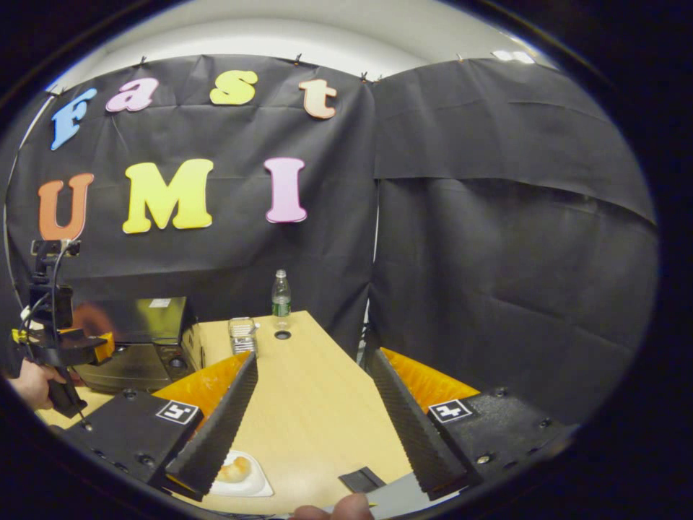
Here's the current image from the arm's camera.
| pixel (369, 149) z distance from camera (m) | 1.017 |
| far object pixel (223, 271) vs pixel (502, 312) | pixel (223, 271) |
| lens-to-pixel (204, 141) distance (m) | 0.645 |
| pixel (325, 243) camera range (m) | 1.026 |
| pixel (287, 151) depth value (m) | 0.847 |
